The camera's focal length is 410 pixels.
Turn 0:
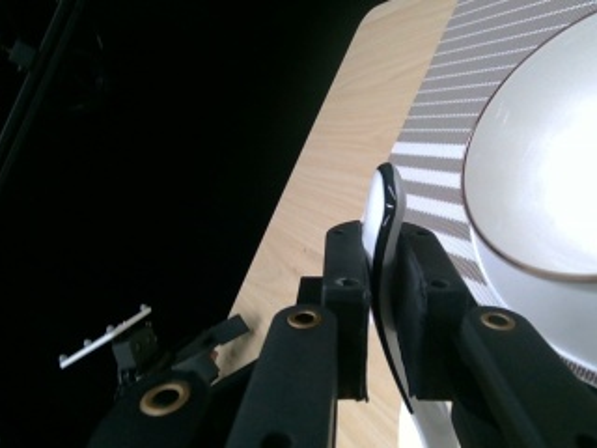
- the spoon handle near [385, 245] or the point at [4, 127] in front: the spoon handle near [385, 245]
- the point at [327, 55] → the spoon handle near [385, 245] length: 115 centimetres
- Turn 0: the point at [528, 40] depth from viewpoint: 27 centimetres
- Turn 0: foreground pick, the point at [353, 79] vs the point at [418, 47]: the point at [418, 47]
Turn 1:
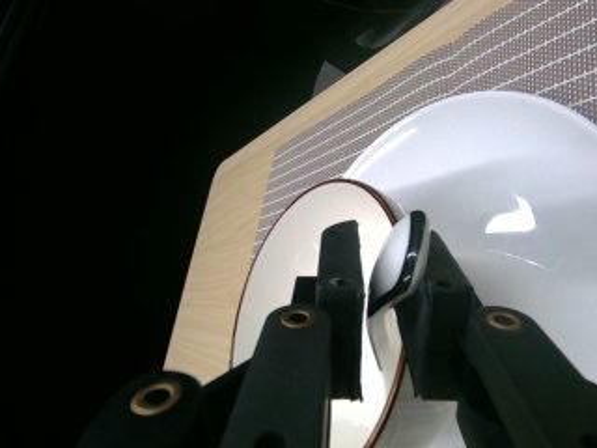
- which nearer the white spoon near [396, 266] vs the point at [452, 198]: the white spoon near [396, 266]
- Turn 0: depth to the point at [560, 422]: 4 centimetres
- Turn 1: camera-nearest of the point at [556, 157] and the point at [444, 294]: the point at [444, 294]
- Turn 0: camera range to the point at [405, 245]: 9 centimetres
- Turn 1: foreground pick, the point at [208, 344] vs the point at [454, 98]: the point at [454, 98]
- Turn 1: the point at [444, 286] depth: 7 centimetres
